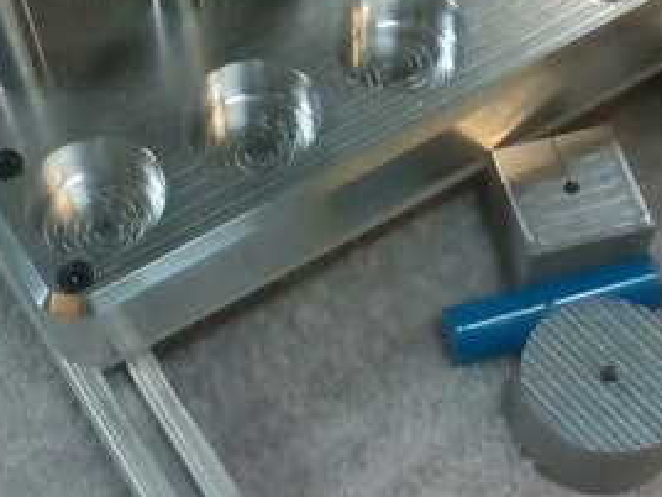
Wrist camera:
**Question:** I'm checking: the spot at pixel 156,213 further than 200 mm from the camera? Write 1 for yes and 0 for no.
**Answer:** 1

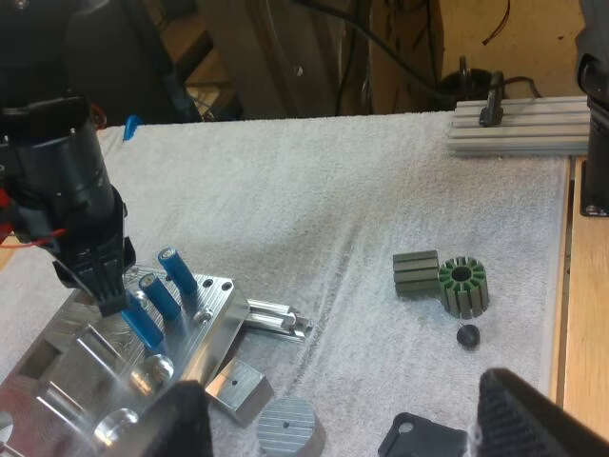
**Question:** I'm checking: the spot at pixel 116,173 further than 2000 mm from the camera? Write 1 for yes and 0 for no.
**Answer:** 0

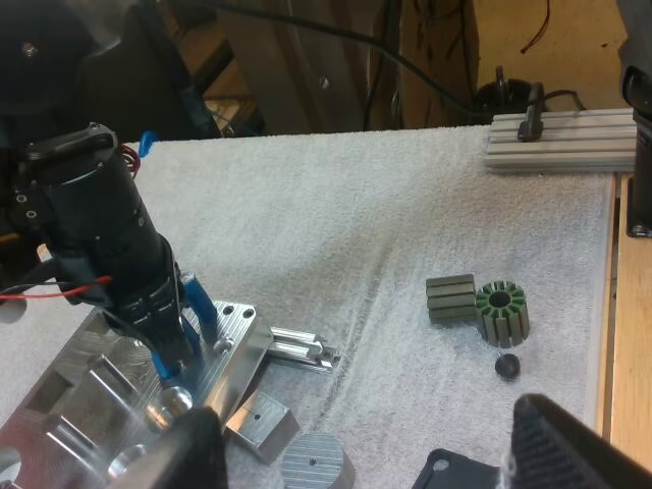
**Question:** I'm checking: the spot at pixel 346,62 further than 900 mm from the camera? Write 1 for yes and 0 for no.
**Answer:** 1

